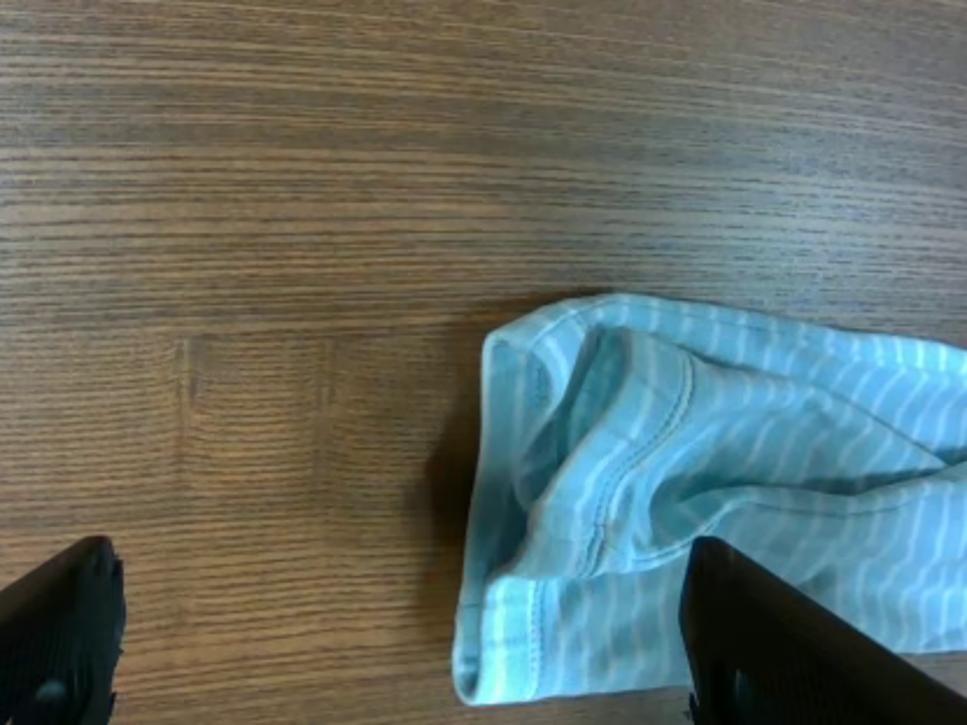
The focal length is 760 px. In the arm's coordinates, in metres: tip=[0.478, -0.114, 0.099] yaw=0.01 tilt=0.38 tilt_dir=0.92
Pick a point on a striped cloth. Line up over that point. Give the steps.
Striped cloth: pixel (898, 465)
Where the gripper would land: (307, 370)
Offset right in the picture ≈ 0.192 m
Offset up in the picture ≈ -0.040 m
Picture right, in the arm's axes = (cos(yaw), sin(yaw)) = (cos(0.01), sin(0.01)) = (1.000, 0.010)
Picture up, in the arm's axes = (-sin(yaw), cos(yaw)) = (-0.010, 1.000)
Move = offset right × picture right + offset up × picture up = 0.192 × (1.000, 0.010) + (-0.040) × (-0.010, 1.000) = (0.192, -0.038) m
Goal = tip + move = (0.478, -0.114) + (0.192, -0.038) = (0.670, -0.152) m
Distance to move = √(0.192² + (-0.038)²) = 0.196 m
Lined up before moving (within 0.02 m)? 0.196 ≥ 0.02, so no
